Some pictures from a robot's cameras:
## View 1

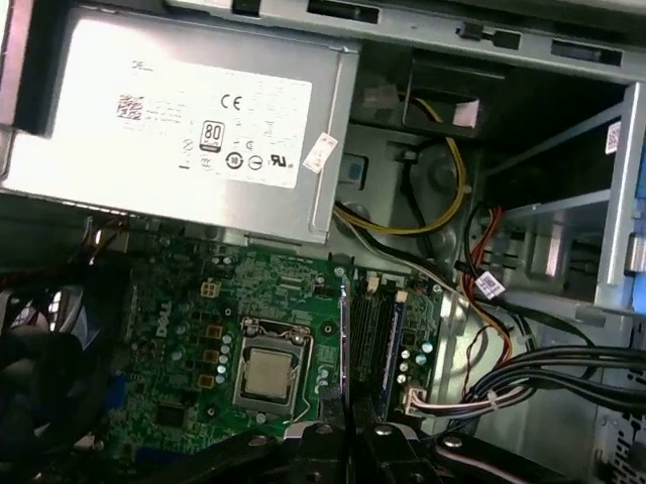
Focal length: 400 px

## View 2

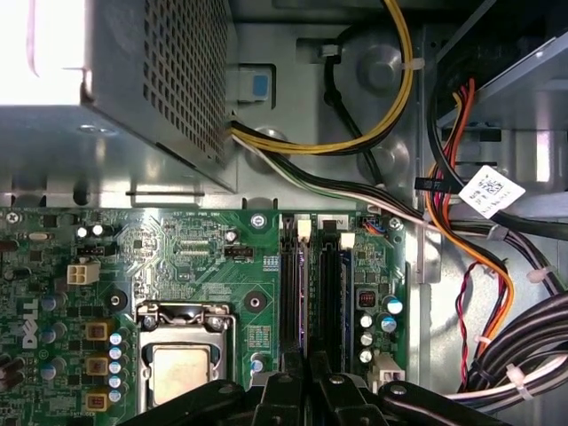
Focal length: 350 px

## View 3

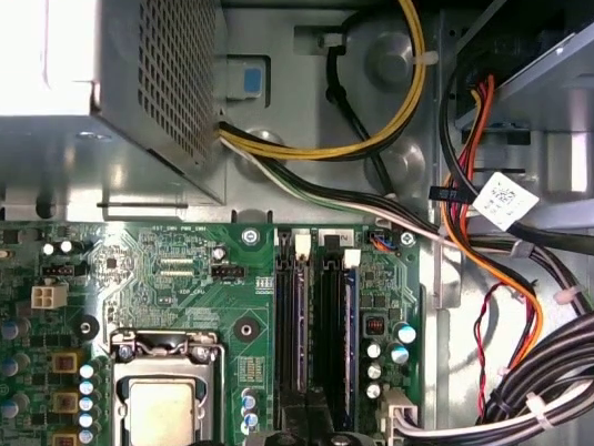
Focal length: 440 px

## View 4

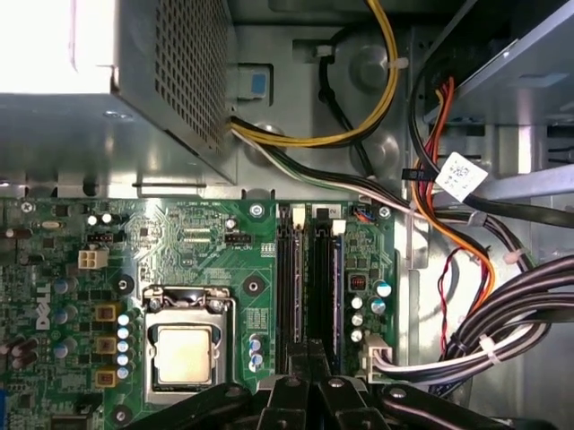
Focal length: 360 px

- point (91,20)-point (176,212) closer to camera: point (91,20)
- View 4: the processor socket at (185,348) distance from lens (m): 0.196
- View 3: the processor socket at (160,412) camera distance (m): 0.192
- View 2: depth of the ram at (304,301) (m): 0.177
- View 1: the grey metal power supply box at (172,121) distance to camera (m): 0.156
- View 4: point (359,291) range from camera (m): 0.197
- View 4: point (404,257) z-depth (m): 0.211
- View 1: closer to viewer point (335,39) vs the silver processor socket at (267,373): point (335,39)
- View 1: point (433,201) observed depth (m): 0.307
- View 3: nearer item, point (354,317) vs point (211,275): point (354,317)
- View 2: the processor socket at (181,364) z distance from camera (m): 0.181
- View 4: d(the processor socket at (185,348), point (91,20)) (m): 0.172
